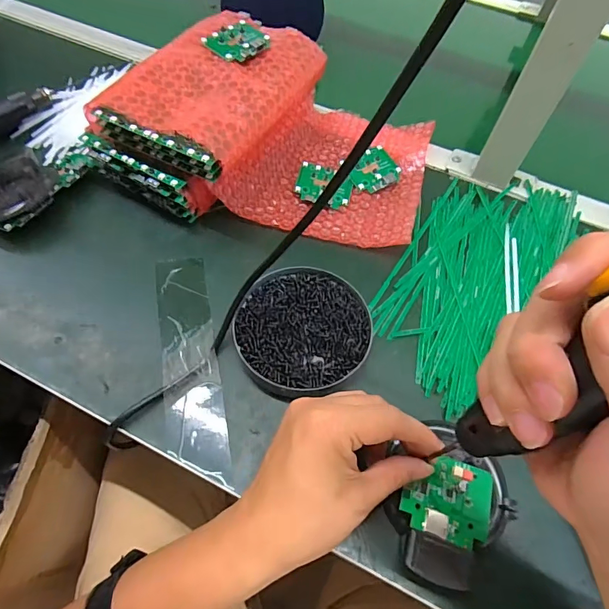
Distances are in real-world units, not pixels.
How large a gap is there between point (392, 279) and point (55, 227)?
0.333m

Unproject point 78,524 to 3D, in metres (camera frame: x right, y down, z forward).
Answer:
(-0.258, 0.251, 0.473)

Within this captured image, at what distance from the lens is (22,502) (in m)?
0.385

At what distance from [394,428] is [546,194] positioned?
364 millimetres

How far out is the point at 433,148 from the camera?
506 mm

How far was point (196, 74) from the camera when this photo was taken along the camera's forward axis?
0.392m

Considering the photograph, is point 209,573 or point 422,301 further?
point 422,301

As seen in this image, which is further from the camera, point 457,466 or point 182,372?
point 182,372

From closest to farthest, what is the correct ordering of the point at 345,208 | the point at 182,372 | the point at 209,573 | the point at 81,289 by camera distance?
the point at 209,573 < the point at 182,372 < the point at 81,289 < the point at 345,208

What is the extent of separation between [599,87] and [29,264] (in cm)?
107.2

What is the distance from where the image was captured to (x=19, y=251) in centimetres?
39.4

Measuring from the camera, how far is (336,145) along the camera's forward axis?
1.590 ft

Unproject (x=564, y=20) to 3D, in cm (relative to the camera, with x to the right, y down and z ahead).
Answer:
(21.0, -22.9, 33.5)

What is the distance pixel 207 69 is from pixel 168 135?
0.315 ft

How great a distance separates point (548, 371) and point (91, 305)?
355mm

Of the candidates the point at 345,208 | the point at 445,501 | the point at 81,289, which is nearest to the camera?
the point at 445,501

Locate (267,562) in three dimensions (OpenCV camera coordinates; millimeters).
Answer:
(-20, 142, 227)

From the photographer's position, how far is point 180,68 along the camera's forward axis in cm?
39.3

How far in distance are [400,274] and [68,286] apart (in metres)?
0.309

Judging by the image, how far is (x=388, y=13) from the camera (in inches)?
28.06

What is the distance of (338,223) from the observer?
1.384 ft

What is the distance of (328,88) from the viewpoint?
2.014 ft

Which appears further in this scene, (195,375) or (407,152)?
(407,152)
